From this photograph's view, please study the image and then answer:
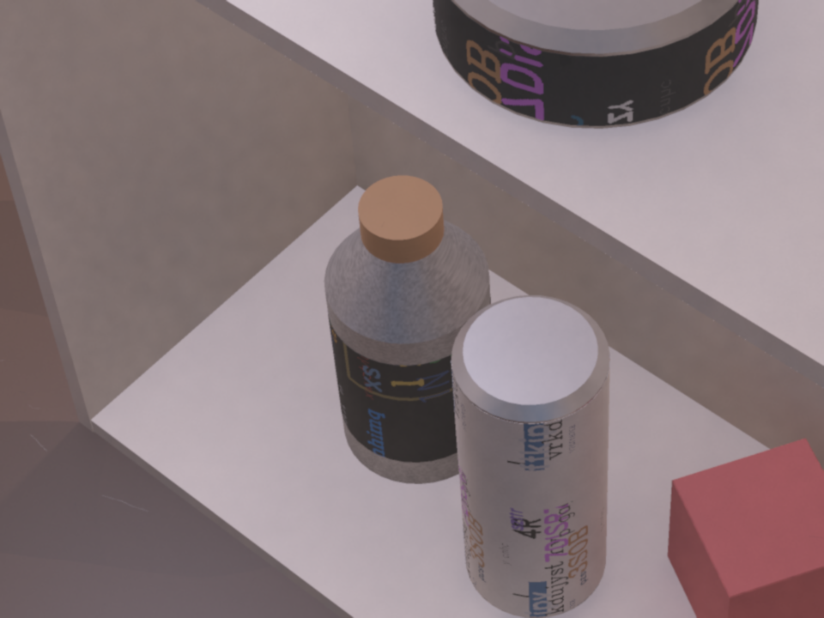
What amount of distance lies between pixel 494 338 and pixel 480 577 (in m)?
0.12

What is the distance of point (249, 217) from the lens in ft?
3.08

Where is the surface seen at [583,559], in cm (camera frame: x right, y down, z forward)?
(6.2, 9.0, 83.1)

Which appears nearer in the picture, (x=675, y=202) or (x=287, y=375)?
(x=675, y=202)

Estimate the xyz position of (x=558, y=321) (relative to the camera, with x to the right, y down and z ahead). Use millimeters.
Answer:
(49, 4, 773)

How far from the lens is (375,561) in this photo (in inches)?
34.50

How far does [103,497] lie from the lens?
91.1 cm

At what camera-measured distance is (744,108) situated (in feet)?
1.93

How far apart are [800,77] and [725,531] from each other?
261 millimetres

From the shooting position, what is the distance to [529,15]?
564 mm

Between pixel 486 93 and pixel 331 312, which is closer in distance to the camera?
pixel 486 93

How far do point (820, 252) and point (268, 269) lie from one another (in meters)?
0.44

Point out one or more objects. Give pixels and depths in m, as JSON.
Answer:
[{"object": "bottle", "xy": [402, 328], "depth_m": 0.824}]

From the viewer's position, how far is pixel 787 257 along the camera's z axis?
21.94 inches

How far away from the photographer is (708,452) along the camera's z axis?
0.90 metres

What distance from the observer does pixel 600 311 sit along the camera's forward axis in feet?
3.02

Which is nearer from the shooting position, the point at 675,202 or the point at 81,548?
the point at 675,202

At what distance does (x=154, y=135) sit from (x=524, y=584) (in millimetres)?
215
